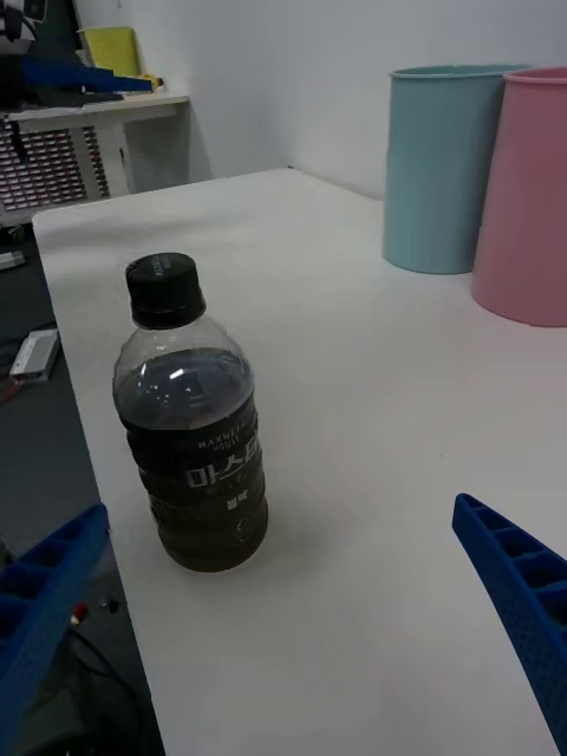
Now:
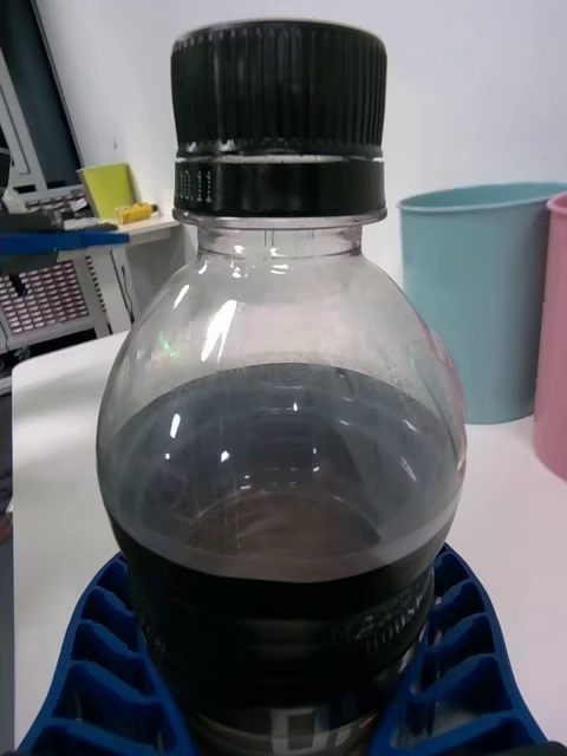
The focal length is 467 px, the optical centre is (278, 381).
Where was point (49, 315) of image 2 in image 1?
[43, 195]
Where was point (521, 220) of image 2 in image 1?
[482, 91]
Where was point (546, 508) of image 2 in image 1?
[464, 324]
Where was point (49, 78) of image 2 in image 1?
out of view
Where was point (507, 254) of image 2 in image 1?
[468, 122]
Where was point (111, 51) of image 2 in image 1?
out of view
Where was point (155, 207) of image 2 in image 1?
[161, 80]
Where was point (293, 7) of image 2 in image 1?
out of view
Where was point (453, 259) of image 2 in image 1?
[425, 123]
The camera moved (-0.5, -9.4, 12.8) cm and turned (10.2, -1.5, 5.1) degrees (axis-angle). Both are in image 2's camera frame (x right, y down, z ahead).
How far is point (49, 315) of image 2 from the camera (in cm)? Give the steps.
Same point in image 1: (43, 195)
Lens distortion: small
Without the rotation = (43, 195) rotated by (-10.2, 1.5, -5.1) degrees = (58, 307)
Disparity in x = 58 − 49 = 9 px, too small to triangulate
Depth ≈ 313.5 cm
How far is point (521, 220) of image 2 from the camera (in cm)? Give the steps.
Same point in image 1: (482, 91)
Lens distortion: too large to triangulate
Depth ≈ 39.0 cm
